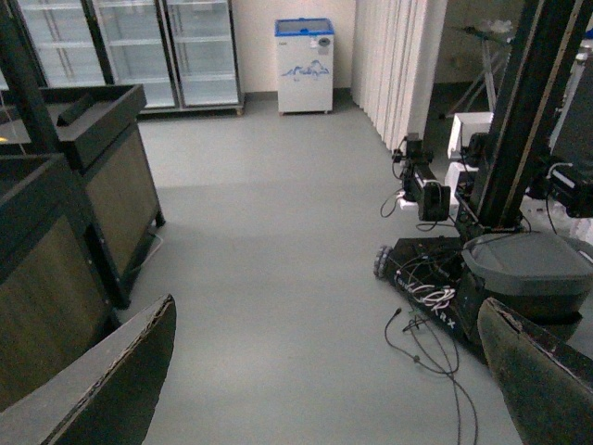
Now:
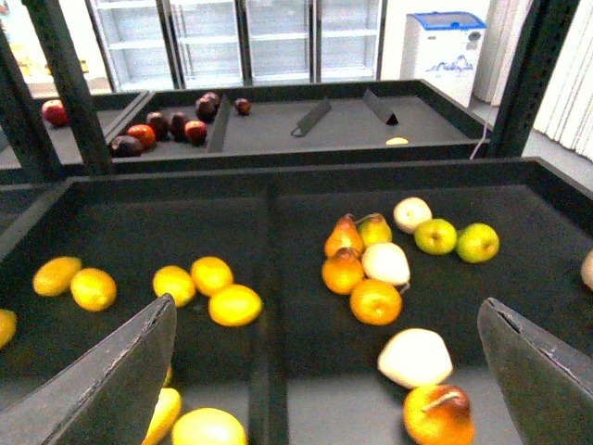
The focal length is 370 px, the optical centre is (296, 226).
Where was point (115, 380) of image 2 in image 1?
on the gripper
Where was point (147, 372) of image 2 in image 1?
on the gripper
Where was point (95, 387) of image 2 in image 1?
on the gripper
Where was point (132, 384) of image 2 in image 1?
on the gripper
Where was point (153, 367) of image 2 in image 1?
on the gripper
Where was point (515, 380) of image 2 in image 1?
on the gripper
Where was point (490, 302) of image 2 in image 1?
on the gripper
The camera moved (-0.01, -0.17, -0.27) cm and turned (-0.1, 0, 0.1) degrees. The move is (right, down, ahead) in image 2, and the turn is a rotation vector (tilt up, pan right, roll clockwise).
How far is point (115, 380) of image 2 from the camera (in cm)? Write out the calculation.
Match in image 1: it moves with the camera, so can't triangulate
Depth: about 7.1 cm
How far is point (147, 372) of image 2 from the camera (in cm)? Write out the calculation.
Match in image 1: it moves with the camera, so can't triangulate
Depth: about 8.3 cm
